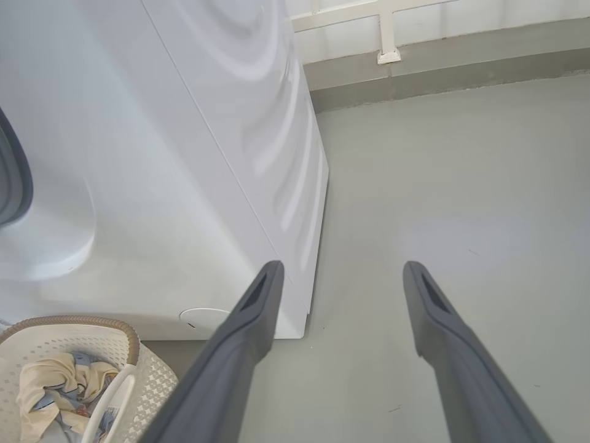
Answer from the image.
the camera and point (294, 111) less than 28 centimetres apart?
nope
distance camera point (75, 356)
Use centimeters. Digits only.
50.4
Now find how far point (115, 27) is from point (294, 111). Use centimeters. Digits only.
32.4
How far away does point (515, 308) sit from the point where this was shot (centimeters)? Digits only.
38.8
Please tell me the depth of point (362, 191) as seen from the camera. Use centimeters. Digits only.
65.2
please estimate depth for point (403, 192)
Use centimeters. Digits only.
60.9
